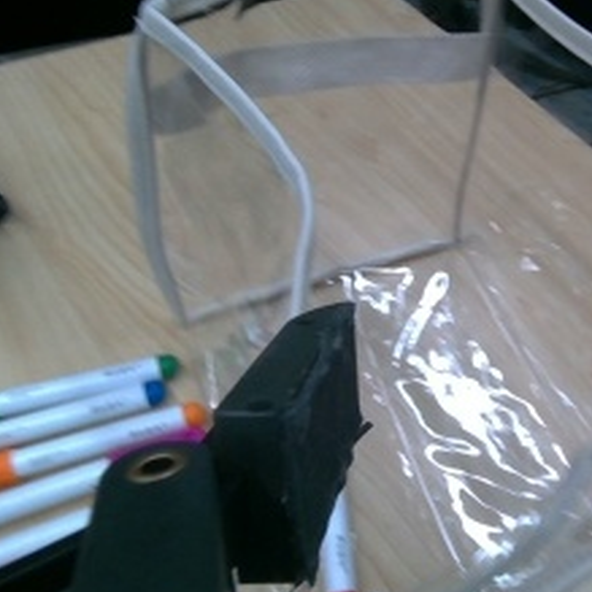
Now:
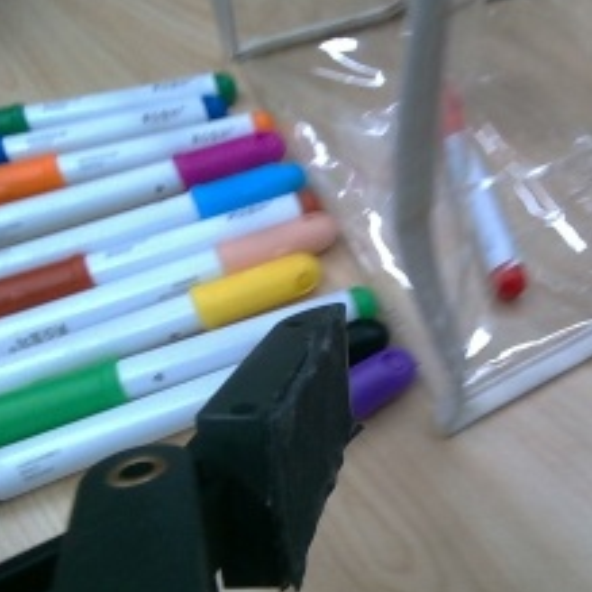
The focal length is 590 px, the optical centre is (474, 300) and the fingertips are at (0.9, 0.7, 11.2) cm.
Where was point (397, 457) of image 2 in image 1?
out of view
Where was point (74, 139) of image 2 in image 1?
[30, 431]
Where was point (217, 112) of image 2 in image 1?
[157, 398]
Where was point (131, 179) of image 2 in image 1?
[72, 476]
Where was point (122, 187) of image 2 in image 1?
[64, 484]
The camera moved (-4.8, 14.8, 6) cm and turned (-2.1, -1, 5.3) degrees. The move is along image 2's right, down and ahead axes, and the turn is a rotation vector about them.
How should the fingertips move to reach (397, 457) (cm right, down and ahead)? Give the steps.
In image 1: out of view, so can't triangulate
Estimated depth: about 20.1 cm
Right of the camera = (x - centre x) * depth / focal length = (397 - 474) * 20.1 / 590 = -2.6 cm
Down from the camera = (y - centre y) * depth / focal length = (457 - 300) * 20.1 / 590 = 5.3 cm
From the fingertips = (right, down, depth) - fingertips = (-2.6, 5.3, 20.1) - (0.9, 0.7, 11.2) = (-3.5, 4.6, 8.9) cm
Between the fingers? no
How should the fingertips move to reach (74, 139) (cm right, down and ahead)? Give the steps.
In image 1: (30, 431)
Lens distortion: small
Without the rotation = (30, 431) rotated by (2.1, 1, -5.3) degrees = (62, 446)
Parallax in y = 446 - 139 = 307 px
Pixels from centre = 446 - 300 = 146 px
Depth = (focal length * move down - pixels from centre * move ahead) / parallax = (590 * 14.8 - 146 * 6) / 307 = (8732 - 876) / 307 = 7856 / 307 = 25.6 cm
Right of the camera: about -17.6 cm
Down from the camera: about -7.1 cm
From the fingertips = (right, down, depth) - fingertips = (-17.6, -7.1, 25.6) - (0.9, 0.7, 11.2) = (-18.5, -7.8, 14.4) cm
Between the fingers? no
